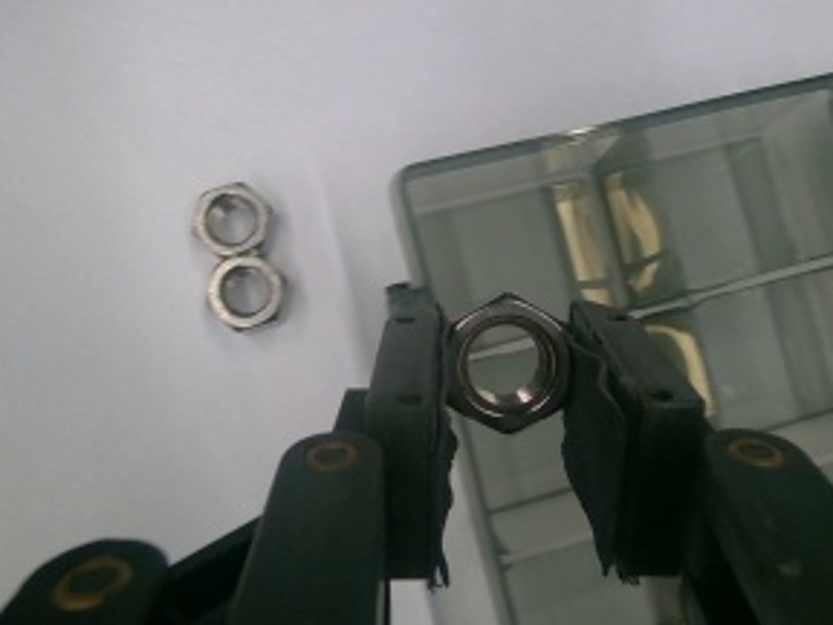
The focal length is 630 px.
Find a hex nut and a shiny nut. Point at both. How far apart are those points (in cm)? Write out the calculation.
Hex nut: pixel (232, 198), depth ≈ 18.1 cm
Shiny nut: pixel (513, 409), depth ≈ 9.0 cm
Gap across the image ≈ 8.6 cm
Depth gap = 18.1 - 9.0 = 9.1 cm
Straight-line distance = √(gap across the image² + depth gap²) = √(8.6² + 9.1²) = 12.5 cm
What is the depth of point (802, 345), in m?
0.201
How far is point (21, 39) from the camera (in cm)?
18.5
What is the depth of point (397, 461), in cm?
6.3
